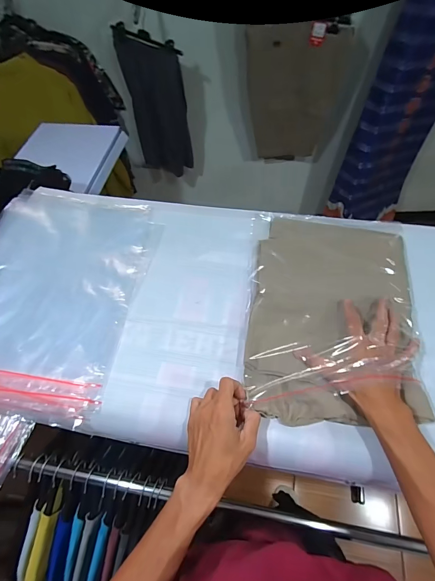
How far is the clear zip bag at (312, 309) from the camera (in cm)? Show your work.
Opposite edges: (329, 224), (329, 421)
Actual size ≈ 33.9 cm
Size in pixels = 421 - 224 = 197 px
Focal length ≈ 320 px
Distance from the camera = focal length * actual size / size in pixels = 320 * 33.9 / 197 = 55.1 cm
